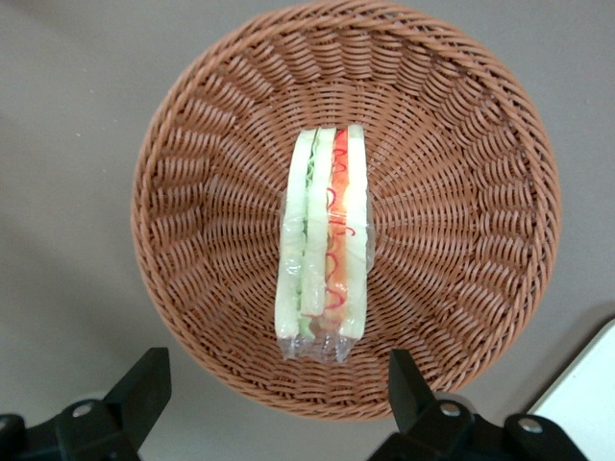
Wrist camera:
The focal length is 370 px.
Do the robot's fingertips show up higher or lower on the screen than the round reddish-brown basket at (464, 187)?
Lower.

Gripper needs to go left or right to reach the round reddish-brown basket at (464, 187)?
Right.

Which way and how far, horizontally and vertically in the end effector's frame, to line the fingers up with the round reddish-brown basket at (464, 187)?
Right: 0.130 m; up: 0.068 m.

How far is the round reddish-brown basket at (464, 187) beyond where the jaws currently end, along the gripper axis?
0.131 m.

